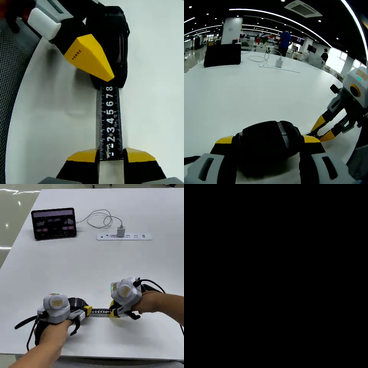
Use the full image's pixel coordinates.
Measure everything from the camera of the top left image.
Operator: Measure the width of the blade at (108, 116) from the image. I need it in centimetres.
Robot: 2.2 cm.
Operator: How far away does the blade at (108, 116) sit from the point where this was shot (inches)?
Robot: 5.2 in.
